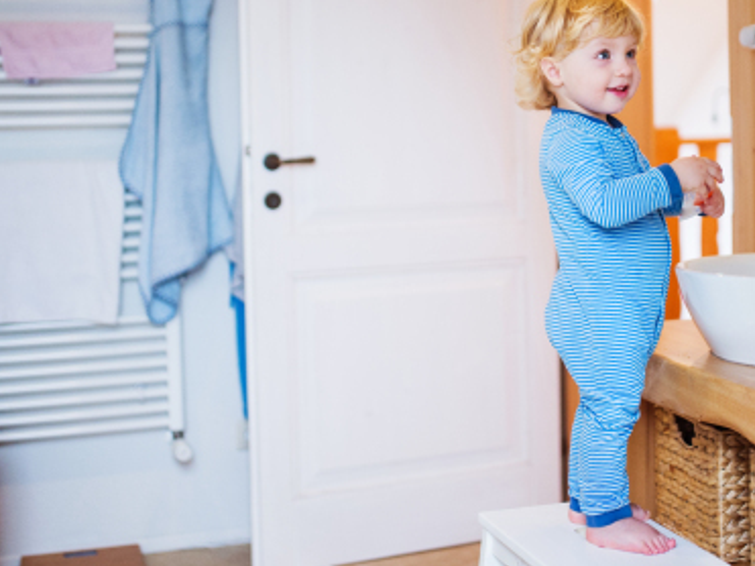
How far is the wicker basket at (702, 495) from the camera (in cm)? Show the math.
Edges: (656, 408), (747, 561)
Physical span ~ 27.8 cm
Span in pixels = sqrt((747 - 656)**2 + (561 - 408)**2) = 178 px
Focal length ~ 1010 px
Depth = focal length * physical span / span in pixels = 1010 * 27.8 / 178 = 157.7 cm
